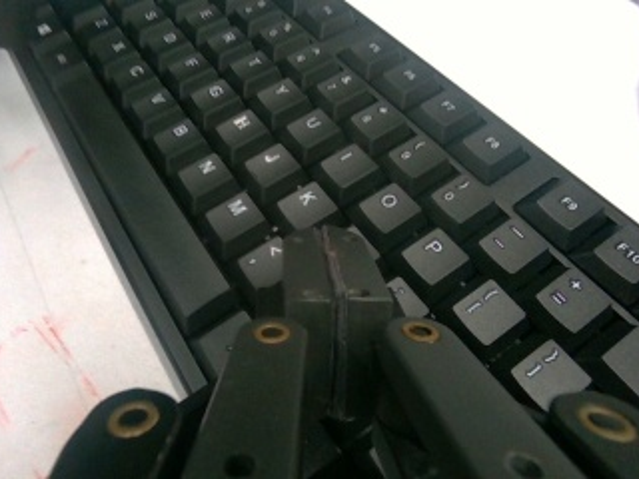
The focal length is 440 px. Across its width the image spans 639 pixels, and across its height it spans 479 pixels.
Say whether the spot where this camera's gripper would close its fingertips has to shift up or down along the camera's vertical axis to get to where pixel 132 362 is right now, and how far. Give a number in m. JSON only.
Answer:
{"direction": "down", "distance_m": 0.030}

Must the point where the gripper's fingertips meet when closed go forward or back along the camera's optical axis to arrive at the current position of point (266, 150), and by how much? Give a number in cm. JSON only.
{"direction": "forward", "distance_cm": 2.4}

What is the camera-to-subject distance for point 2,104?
0.17m

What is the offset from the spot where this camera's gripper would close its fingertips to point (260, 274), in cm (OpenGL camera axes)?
(-1.5, -0.3, -0.4)

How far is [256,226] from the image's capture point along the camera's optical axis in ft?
0.41

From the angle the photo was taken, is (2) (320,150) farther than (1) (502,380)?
Yes

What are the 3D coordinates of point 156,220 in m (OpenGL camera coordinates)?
(-0.049, 0.006, -0.127)

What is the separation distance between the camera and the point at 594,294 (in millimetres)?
115

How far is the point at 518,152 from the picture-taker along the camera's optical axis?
138mm

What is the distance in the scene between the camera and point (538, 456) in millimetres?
49

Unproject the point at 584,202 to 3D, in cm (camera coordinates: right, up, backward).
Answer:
(7.4, 1.0, -12.8)

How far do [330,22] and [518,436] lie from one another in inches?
6.33

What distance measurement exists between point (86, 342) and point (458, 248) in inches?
4.39

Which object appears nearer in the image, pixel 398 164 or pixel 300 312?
pixel 300 312

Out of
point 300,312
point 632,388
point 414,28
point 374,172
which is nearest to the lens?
point 300,312

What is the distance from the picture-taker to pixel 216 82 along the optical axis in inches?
6.02

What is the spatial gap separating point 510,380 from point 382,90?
10.2cm

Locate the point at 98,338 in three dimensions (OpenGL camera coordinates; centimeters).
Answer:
(-6.7, -3.0, -12.6)

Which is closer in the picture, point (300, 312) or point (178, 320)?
point (300, 312)

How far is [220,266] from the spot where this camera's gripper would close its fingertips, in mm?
29

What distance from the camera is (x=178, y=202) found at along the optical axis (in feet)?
0.44

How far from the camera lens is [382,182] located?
13.5 cm

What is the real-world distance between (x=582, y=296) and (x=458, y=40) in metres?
0.13

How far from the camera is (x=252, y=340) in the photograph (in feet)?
0.22

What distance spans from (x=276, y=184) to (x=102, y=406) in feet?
0.28

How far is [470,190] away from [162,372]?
4.07 inches

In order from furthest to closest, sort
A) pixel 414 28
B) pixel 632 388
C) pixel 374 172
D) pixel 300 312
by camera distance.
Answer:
pixel 414 28
pixel 374 172
pixel 632 388
pixel 300 312
